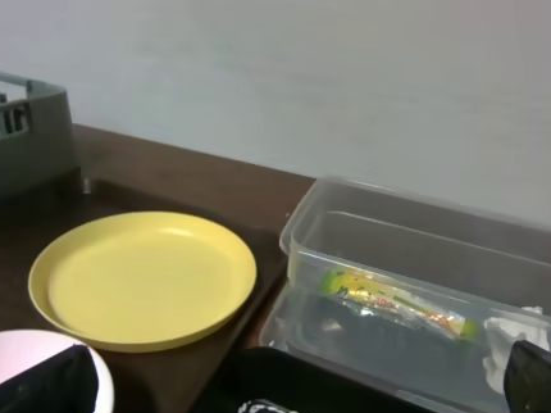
To grasp the yellow plate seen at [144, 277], the jaws have to slide left.
For the fingertips to be even with the yellow plate, the arm must advance 25.0 cm.
